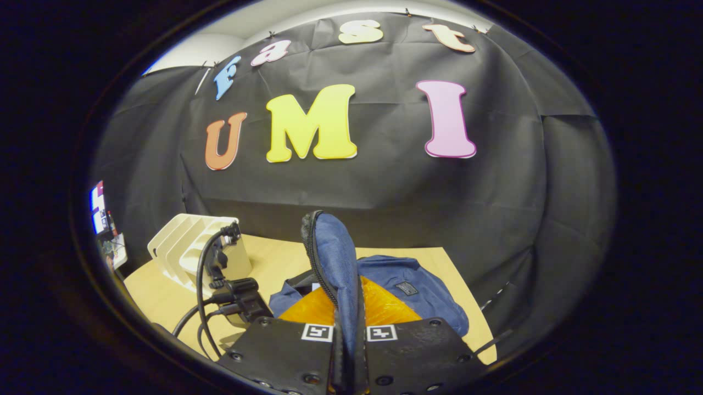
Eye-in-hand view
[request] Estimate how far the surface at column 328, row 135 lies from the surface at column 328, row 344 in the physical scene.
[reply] 58.7 cm
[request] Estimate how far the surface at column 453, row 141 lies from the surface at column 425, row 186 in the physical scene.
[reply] 17.7 cm
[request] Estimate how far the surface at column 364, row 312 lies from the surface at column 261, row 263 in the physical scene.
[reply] 54.3 cm
